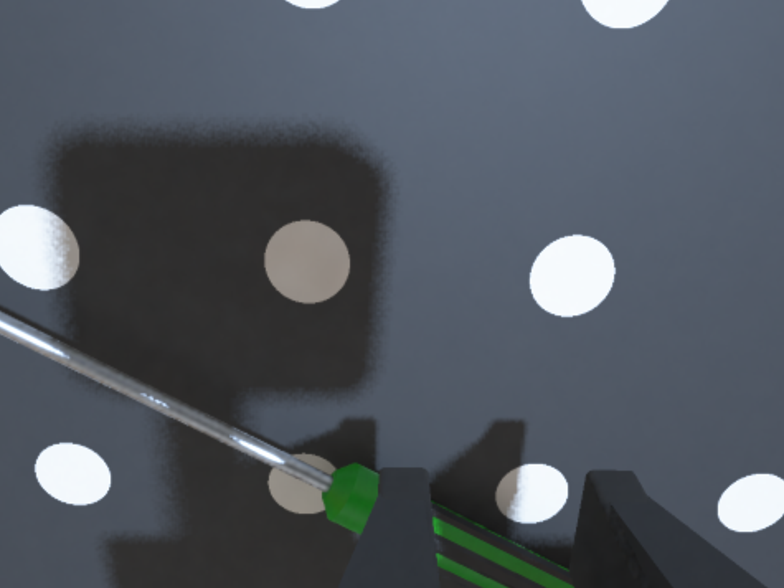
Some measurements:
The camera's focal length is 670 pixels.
How far are the gripper fingertips from the screwdriver seen at (342, 491)?
(1) 0.010 m
(2) 0.019 m
(3) 0.036 m
Answer: 3
Distance from the end of the fingers to the point at (32, 562), please.
(1) 0.064 m
(2) 0.164 m
(3) 0.102 m
(4) 0.264 m
Answer: 3
does the gripper need to shift right to line up with the point at (155, 294)
(1) No
(2) Yes
Answer: 1
Which way, and how far, should the hand shift sideways to be centered on the point at (722, 187)?
(1) right by 0.038 m
(2) left by 0.038 m
Answer: 1
